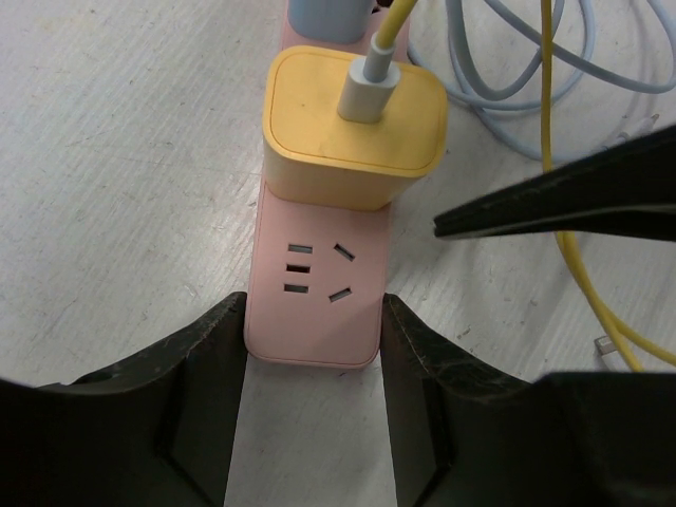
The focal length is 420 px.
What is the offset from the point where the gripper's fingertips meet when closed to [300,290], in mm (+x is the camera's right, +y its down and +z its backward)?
(-4, -6, 18)

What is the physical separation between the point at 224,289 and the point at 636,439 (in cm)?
13.9

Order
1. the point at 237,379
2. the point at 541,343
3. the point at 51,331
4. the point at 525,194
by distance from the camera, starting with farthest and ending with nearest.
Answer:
the point at 541,343
the point at 51,331
the point at 237,379
the point at 525,194

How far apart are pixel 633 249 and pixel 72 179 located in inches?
9.11

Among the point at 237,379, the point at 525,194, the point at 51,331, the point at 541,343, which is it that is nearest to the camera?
the point at 525,194

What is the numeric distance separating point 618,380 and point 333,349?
102 mm

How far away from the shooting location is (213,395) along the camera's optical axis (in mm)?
99

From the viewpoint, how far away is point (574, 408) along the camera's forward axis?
0.034m

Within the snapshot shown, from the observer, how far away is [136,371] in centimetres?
8.0

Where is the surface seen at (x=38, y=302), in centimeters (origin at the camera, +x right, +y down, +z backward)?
(-10.3, 1.6, -14.5)

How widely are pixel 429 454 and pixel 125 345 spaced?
0.395ft

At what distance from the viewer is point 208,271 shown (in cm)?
15.5

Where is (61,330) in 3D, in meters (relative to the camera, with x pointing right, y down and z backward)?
(-0.095, 0.026, -0.146)

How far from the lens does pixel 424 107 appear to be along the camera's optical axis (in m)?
0.097

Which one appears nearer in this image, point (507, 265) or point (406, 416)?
point (406, 416)

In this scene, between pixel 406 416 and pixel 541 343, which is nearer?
pixel 406 416

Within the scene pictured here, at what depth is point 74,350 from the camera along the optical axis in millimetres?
146

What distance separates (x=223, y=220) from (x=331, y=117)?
77 mm

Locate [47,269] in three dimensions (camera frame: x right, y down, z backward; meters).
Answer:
(-0.101, 0.004, -0.147)

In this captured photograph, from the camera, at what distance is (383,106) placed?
3.52 inches

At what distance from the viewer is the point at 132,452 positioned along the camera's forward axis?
6.1 cm

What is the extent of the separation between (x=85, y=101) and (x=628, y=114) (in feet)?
0.754

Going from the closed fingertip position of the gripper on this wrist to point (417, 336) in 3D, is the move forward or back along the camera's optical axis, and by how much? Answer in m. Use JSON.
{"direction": "back", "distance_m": 0.049}

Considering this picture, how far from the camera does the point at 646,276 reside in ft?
0.592

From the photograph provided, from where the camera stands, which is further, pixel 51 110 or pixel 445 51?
pixel 445 51

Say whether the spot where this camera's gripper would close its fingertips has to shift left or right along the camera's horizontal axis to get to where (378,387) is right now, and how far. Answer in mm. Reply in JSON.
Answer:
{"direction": "right", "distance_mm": 24}

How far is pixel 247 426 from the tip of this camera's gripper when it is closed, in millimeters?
52
